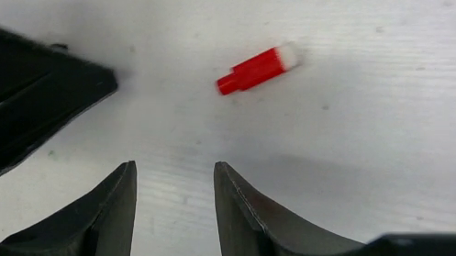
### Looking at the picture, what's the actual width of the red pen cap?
13mm

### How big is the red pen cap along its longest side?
45mm

